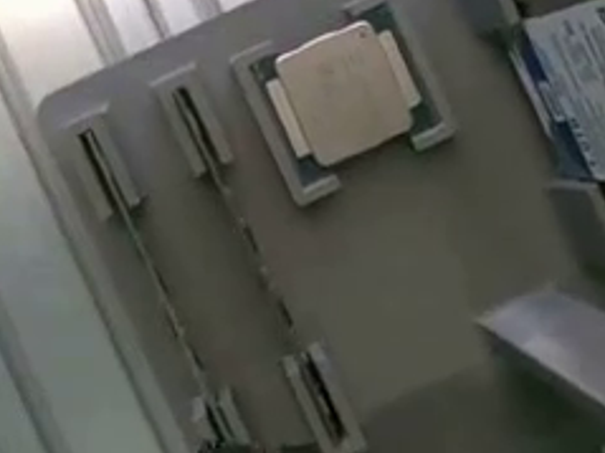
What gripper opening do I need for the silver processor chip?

5 cm

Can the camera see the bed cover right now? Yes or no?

no

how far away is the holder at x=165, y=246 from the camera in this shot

36 cm

